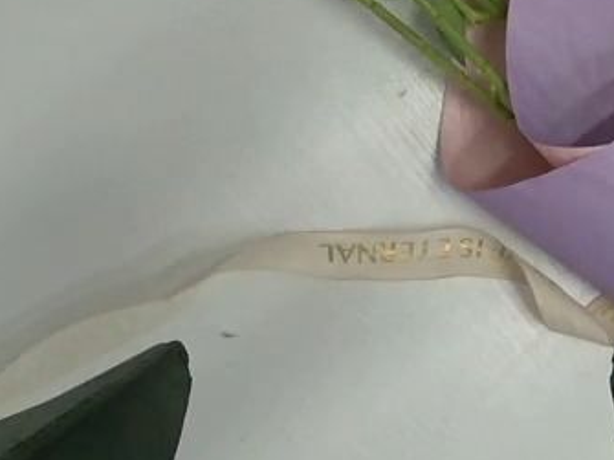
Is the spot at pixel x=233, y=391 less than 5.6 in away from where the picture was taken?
No

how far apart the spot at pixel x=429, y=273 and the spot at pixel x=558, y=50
~4.4 in

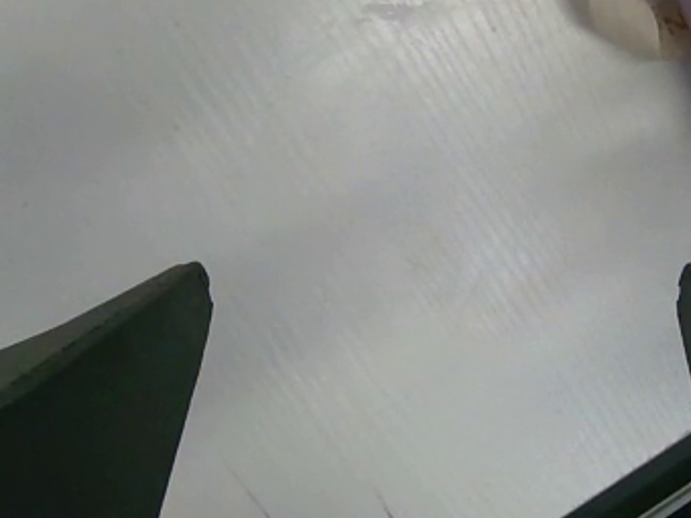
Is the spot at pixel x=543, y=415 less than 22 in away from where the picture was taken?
Yes

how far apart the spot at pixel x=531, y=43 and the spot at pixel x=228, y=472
~8.1 in

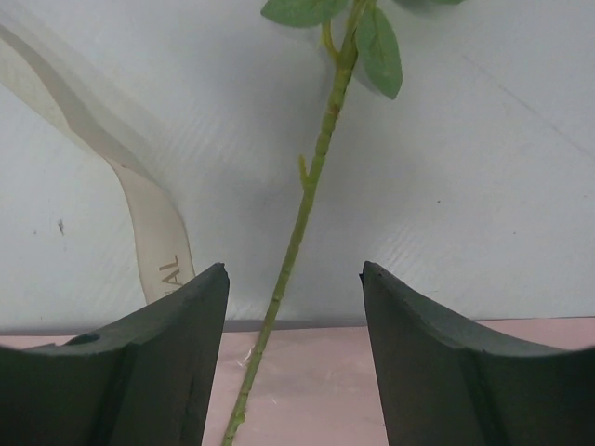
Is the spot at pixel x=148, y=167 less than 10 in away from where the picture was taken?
Yes

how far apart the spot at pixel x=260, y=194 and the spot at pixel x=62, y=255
~4.1 in

